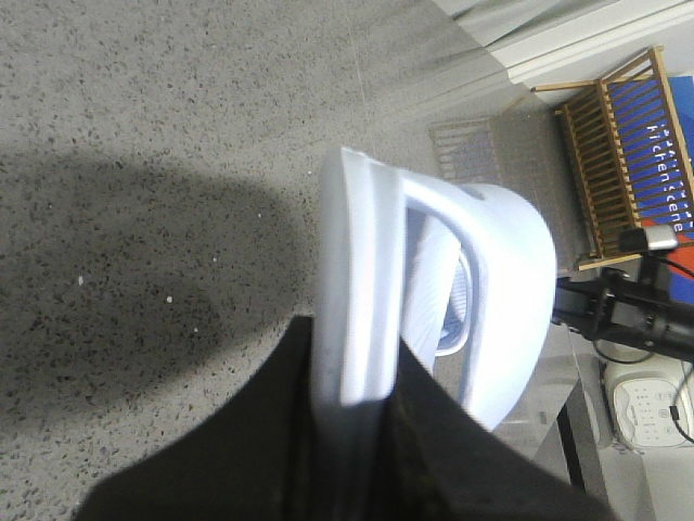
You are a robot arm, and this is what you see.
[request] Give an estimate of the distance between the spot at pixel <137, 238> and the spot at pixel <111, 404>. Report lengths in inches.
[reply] 3.0 inches
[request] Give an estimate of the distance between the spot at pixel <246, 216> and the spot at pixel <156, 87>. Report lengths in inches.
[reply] 3.5 inches
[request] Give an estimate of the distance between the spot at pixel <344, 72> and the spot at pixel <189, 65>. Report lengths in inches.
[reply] 8.3 inches
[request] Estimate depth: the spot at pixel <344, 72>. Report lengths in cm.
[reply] 50.2 centimeters
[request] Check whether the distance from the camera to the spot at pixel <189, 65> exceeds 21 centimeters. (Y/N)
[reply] Y
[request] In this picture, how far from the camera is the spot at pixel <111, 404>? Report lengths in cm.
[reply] 22.9 centimeters
